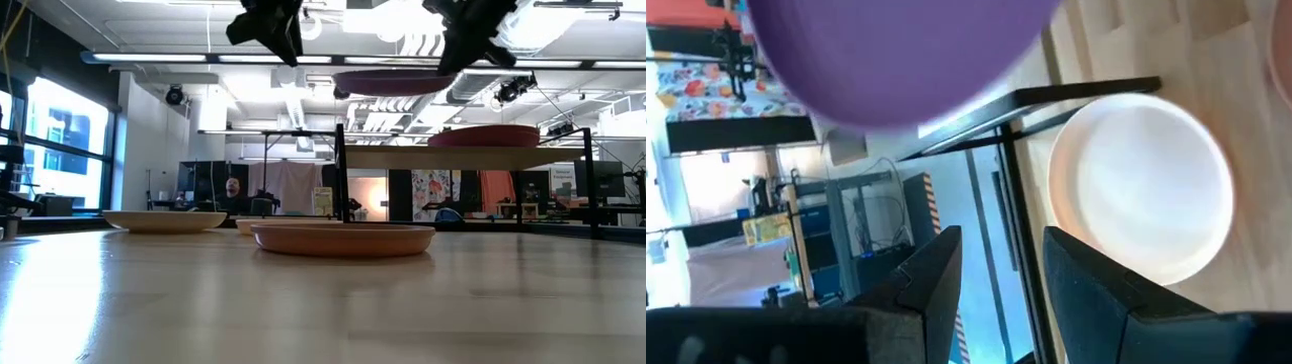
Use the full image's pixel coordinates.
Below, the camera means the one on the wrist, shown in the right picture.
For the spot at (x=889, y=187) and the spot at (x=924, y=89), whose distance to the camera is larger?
spot at (x=889, y=187)
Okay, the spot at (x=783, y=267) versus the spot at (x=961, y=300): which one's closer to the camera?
spot at (x=961, y=300)
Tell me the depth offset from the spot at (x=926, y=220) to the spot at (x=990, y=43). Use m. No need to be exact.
-2.6
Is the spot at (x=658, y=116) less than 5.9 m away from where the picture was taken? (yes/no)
Yes.
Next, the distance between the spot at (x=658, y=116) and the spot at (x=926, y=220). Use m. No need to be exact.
2.5
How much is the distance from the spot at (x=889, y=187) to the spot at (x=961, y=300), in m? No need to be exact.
1.3
